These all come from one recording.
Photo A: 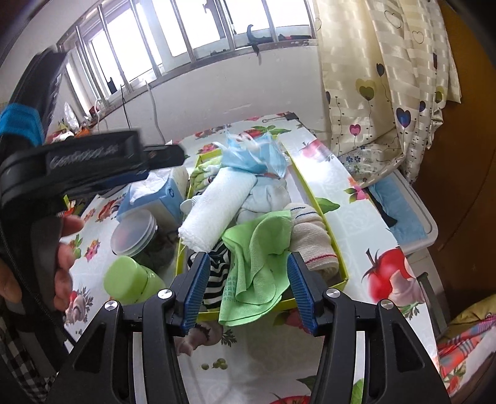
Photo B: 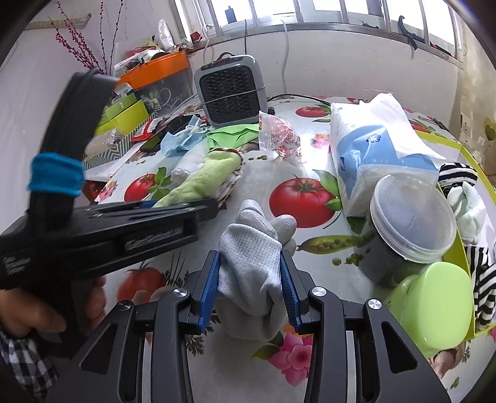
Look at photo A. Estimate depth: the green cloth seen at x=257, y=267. 14.4 centimetres.
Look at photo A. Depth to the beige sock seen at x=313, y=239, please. 14.3 centimetres.
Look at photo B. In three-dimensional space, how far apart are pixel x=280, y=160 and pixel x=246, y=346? 20.6 centimetres.
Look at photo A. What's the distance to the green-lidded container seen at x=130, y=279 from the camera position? 14.4 centimetres.
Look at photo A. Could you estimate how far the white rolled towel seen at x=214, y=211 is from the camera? 17.3 centimetres.
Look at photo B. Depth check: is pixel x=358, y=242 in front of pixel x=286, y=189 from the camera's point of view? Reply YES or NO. YES.
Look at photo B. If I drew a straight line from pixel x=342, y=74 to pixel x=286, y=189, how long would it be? 50.3 centimetres.
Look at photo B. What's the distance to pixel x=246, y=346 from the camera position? 10.6 centimetres.
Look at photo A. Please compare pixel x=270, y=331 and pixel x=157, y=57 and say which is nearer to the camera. Pixel x=270, y=331.
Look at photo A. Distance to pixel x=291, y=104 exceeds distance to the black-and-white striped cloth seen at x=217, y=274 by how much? 41.6 centimetres.
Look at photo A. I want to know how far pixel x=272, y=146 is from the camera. 18.1 centimetres.
